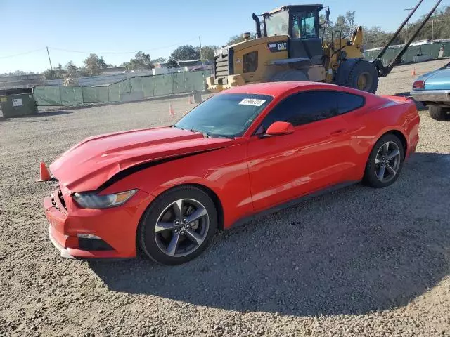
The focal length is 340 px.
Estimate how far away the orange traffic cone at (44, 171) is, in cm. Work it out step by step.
Edges: (43, 161), (41, 181)
Real size ≈ 21.4 cm
Apparent size = √((43 - 41)² + (181 - 161)²) = 20 px
Distance from the camera = focal length × real size / apparent size = 340 × 21.4 / 20 = 363.8 cm
